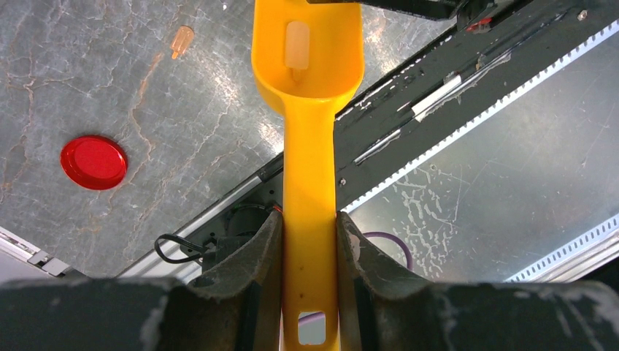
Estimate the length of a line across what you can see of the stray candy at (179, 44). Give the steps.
Physical size ≈ 3.5 cm
Endpoints: (173, 58), (189, 27)
Size in pixels = √((189 - 173)² + (58 - 27)²) = 35 px
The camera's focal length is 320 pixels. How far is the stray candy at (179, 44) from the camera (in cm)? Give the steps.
Depth = focal length × physical size / size in pixels = 320 × 3.5 / 35 = 32.0 cm
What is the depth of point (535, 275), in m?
0.604
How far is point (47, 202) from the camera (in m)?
0.371
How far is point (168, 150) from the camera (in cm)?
36.8
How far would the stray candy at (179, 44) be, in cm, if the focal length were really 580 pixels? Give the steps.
Depth = focal length × physical size / size in pixels = 580 × 3.5 / 35 = 58.0 cm
